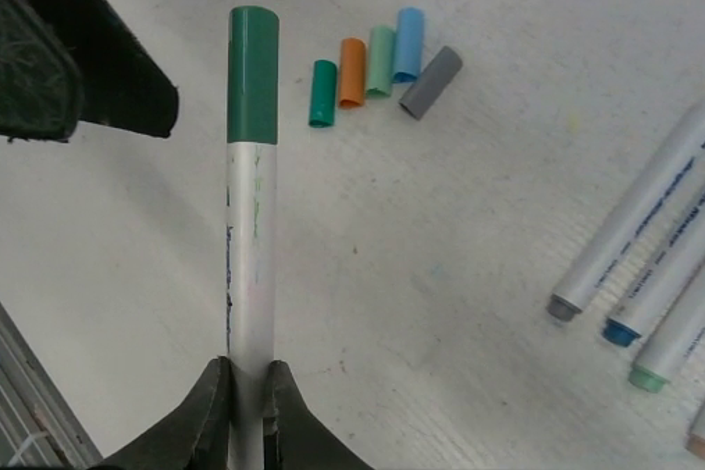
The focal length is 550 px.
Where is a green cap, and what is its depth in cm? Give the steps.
Location: (253, 27)
Opposite edges: (252, 140), (253, 7)
Size in the image = √((253 - 252)² + (140 - 7)²) = 133 px
True size ≈ 3.0 cm
Depth = focal length × true size / size in the image = 550 × 3.0 / 133 = 12.4 cm
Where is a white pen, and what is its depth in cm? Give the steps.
Location: (668, 167)
Opposite edges: (624, 194), (653, 216)
Size in the image = √((653 - 624)² + (216 - 194)²) = 36 px
True size ≈ 1.4 cm
Depth = focal length × true size / size in the image = 550 × 1.4 / 36 = 21.4 cm
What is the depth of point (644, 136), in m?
0.210
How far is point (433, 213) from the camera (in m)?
0.248
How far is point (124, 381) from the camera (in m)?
0.334
